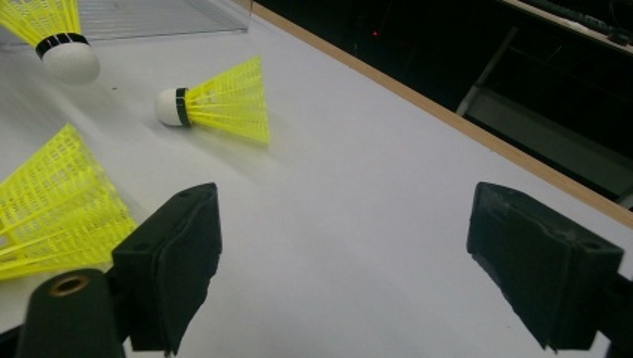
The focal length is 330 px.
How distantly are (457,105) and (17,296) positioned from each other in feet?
5.526

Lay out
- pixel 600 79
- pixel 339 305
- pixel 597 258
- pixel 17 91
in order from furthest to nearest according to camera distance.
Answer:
pixel 600 79 → pixel 17 91 → pixel 339 305 → pixel 597 258

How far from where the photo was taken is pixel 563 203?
315mm

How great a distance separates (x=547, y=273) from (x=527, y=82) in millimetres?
1634

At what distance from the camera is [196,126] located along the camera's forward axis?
24.6 cm

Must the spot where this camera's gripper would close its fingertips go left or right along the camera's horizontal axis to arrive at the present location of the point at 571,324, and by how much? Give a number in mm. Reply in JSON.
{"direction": "right", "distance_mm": 42}

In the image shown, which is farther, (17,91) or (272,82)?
(272,82)

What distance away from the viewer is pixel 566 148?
55.26 inches

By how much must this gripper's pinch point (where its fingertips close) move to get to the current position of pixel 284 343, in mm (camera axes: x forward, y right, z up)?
(34, -23, -66)

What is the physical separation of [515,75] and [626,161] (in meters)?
0.553

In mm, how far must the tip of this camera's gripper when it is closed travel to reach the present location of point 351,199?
123

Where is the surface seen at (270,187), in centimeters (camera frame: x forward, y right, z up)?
(21.9, -3.0, -0.5)

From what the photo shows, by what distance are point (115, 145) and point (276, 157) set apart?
4.21 inches

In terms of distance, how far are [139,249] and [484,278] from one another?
0.215 m

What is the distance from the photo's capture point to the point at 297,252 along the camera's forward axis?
18.6cm

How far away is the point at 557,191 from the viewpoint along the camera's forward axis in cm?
33.1

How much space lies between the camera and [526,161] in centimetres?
40.1

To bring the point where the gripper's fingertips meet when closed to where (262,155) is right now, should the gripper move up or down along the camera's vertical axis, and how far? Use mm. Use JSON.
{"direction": "up", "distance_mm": 26}

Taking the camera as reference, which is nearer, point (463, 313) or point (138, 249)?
point (138, 249)

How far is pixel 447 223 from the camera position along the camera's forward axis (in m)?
0.243

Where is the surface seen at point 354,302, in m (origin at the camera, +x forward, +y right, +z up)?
(0.172, 0.021, -0.065)

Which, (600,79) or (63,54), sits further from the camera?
(600,79)

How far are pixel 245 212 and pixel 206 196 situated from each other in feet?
0.363

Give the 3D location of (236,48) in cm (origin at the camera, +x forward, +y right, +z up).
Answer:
(37.1, -9.0, 15.1)

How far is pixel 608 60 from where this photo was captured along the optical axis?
88.3 centimetres

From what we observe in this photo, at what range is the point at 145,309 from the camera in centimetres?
6.2

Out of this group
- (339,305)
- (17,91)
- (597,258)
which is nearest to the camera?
(597,258)
